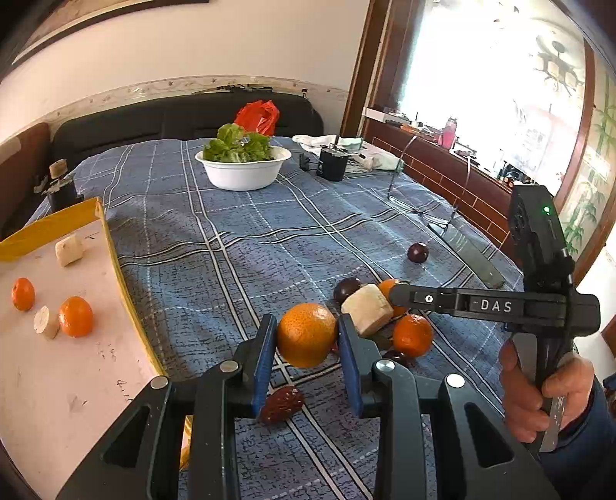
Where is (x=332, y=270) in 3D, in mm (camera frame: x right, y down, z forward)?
(26, 13, 247)

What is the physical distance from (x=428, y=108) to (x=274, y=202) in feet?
5.204

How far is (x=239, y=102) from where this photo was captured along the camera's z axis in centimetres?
120.2

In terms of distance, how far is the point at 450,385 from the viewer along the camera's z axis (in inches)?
2.37

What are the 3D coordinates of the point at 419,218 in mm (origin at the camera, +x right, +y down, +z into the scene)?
(203, -74, 389)

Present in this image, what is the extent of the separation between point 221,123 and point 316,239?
1.320m

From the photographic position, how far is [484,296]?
109 millimetres

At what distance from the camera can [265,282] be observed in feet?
0.721

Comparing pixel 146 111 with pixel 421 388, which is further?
pixel 146 111

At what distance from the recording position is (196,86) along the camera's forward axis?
1.118 m

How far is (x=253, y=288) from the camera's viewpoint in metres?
0.212

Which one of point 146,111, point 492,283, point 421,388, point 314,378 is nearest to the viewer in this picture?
point 421,388

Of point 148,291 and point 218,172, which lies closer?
point 148,291

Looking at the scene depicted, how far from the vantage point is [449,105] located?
1114mm

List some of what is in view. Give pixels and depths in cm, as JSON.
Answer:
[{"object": "yellow-rimmed tray", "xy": [123, 285], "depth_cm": 13.6}, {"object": "red bag", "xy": [257, 115], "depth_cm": 91.7}, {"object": "black cup", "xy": [332, 164], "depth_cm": 42.8}, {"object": "red date", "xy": [282, 404], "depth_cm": 12.6}, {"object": "pale cut chunk", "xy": [366, 314], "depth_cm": 17.8}]

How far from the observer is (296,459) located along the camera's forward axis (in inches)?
4.16

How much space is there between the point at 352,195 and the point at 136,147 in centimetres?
54.9

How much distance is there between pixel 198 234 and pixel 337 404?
222mm
